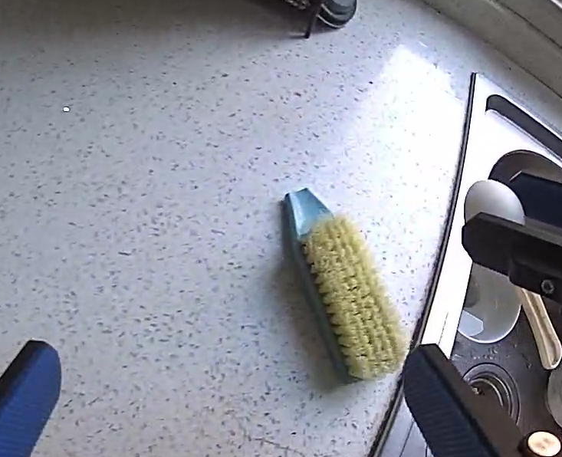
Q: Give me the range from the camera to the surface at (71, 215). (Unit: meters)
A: Approximately 0.24 m.
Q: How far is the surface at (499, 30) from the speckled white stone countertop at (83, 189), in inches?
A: About 16 in.
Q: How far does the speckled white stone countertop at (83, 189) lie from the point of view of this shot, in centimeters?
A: Around 25 cm.
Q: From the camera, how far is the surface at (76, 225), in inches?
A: 9 in or so.
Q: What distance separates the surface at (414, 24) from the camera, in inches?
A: Roughly 16 in.
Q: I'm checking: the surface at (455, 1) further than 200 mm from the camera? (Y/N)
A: Y
